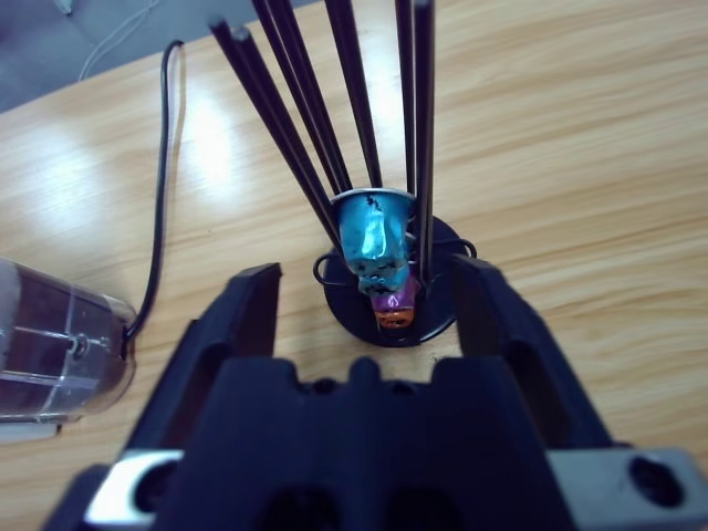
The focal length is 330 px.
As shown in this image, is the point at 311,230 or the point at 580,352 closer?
the point at 580,352

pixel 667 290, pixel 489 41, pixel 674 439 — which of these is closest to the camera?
pixel 674 439

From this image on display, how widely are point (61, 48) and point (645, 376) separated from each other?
2965 millimetres

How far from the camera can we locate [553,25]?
31.4 centimetres

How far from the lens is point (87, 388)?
0.224 m

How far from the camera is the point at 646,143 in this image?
25.8 centimetres

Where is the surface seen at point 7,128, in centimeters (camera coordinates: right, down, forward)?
(-46.5, -19.9, 40.5)

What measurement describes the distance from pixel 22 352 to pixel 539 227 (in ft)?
1.123

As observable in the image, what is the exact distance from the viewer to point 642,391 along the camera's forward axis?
0.661 ft

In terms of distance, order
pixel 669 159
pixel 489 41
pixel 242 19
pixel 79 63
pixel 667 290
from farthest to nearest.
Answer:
pixel 79 63, pixel 242 19, pixel 489 41, pixel 669 159, pixel 667 290

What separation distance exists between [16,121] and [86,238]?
0.268 meters

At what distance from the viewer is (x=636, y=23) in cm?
30.0

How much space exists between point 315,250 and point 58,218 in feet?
0.930

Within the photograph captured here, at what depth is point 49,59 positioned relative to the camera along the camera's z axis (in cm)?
184.2

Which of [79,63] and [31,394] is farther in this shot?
[79,63]

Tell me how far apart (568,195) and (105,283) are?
398mm

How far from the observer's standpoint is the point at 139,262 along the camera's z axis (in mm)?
295

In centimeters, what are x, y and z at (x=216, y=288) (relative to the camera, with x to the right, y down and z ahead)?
(-12.2, 0.6, 27.4)

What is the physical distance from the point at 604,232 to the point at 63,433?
0.441 m

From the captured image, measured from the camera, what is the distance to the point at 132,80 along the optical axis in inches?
15.30

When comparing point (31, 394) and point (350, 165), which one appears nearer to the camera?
point (31, 394)

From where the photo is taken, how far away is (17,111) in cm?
41.6

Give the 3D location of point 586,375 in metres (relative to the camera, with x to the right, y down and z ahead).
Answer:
(0.144, 0.061, 0.210)
